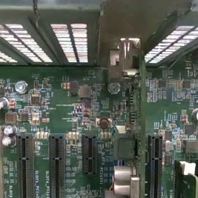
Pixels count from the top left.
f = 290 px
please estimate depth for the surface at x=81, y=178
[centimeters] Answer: About 18.4 cm.
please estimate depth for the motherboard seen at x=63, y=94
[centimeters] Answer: About 18.6 cm.
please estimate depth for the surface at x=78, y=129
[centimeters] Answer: About 18.5 cm.
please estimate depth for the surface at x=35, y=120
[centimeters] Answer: About 18.4 cm.
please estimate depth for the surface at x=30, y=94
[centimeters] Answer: About 18.5 cm.
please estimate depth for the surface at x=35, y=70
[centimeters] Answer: About 18.6 cm.
